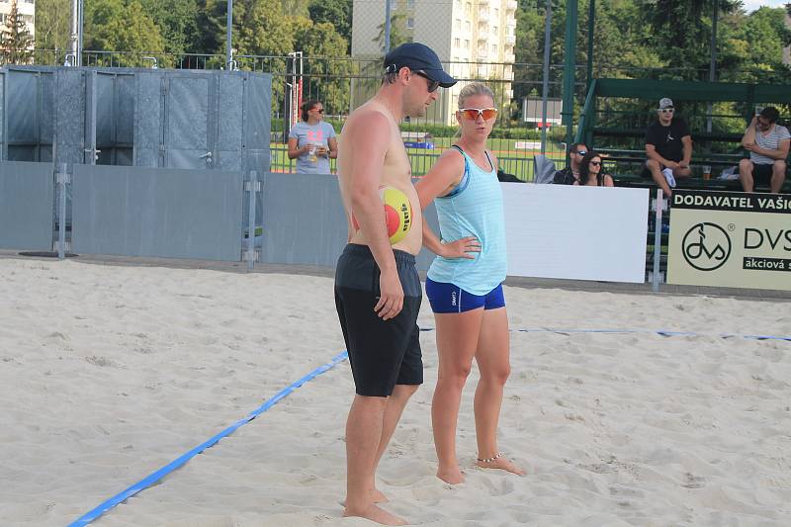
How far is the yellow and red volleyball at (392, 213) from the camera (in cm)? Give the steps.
Endpoints: (357, 230), (398, 189)
Real size ≈ 21.6 cm
Apparent size = √((398 − 357)² + (230 − 189)²) = 58 px
Focal length ≈ 1120 px
Distance from the camera = focal length × real size ÷ apparent size = 1120 × 21.6 ÷ 58 = 417.1 cm
